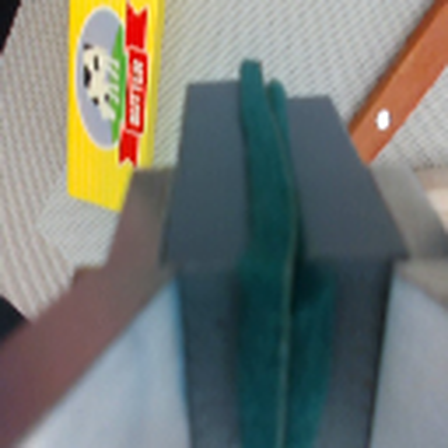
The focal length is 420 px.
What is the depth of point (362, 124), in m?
0.184
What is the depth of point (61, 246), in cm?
21.0
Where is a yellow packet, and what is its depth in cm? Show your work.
Pixel: (117, 47)
Endpoints: (68, 102), (155, 105)
Span in the image = √((155 − 68)² + (105 − 102)²) = 87 px
Actual span ≈ 3.6 cm
Depth = focal length × actual span / span in the image = 420 × 3.6 / 87 = 17.4 cm
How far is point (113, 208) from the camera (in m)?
0.195
